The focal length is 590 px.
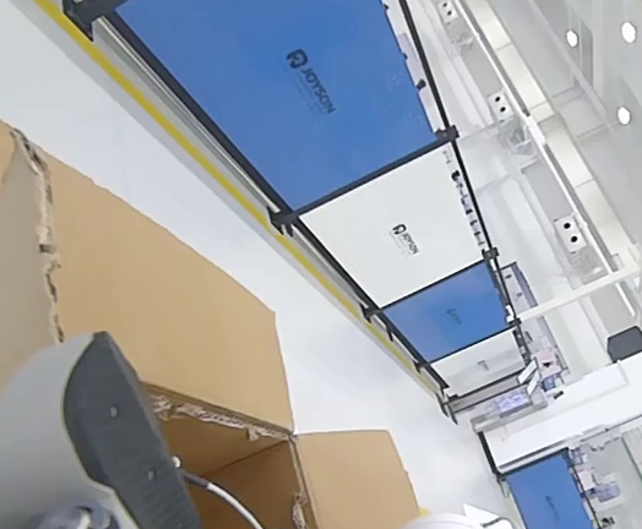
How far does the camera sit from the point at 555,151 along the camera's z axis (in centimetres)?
743.5

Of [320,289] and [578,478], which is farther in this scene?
[578,478]

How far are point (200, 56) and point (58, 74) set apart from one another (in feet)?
2.236

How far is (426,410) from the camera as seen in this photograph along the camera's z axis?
4.888 metres

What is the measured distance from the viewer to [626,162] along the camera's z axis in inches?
280.11

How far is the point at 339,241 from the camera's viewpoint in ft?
12.335

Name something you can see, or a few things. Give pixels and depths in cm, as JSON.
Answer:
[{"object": "box", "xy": [108, 290], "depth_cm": 35.8}]

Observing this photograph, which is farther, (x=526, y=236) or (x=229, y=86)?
(x=526, y=236)

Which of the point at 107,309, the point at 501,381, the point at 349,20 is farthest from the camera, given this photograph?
the point at 501,381

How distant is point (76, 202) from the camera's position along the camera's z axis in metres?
0.362

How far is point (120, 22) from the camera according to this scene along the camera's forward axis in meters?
2.463

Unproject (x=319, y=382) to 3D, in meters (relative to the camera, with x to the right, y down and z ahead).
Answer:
(-0.010, 0.605, 3.002)

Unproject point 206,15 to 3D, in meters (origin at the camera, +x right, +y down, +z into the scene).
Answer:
(-0.439, -0.967, 2.515)

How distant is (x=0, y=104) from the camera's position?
1.770 meters

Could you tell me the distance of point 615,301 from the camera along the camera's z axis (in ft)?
22.500

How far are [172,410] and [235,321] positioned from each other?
0.364 ft

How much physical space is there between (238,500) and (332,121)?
2721 millimetres

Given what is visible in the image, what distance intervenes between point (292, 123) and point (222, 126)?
329mm
